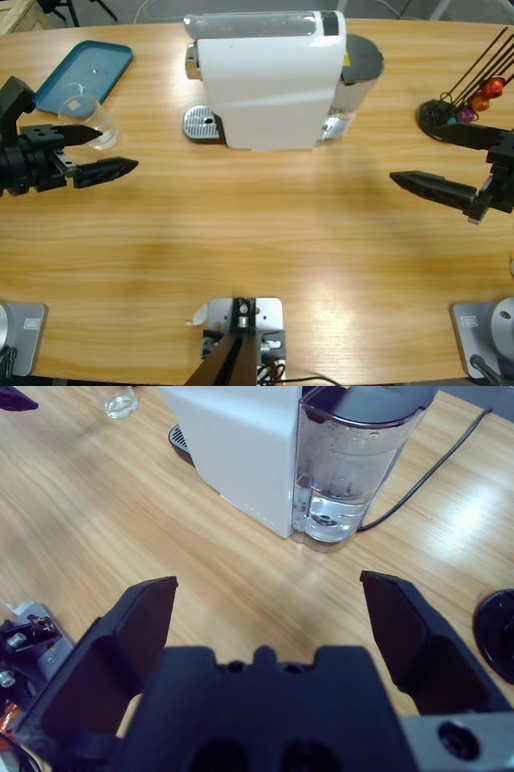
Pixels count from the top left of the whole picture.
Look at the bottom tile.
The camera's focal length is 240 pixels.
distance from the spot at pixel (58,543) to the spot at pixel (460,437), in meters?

0.633 m

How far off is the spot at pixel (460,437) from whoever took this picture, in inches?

14.4 in

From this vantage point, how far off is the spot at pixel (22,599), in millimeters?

311 mm

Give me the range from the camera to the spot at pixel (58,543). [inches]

13.4 in

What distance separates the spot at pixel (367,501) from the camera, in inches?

9.3 in

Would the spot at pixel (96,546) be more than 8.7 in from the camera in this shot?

yes

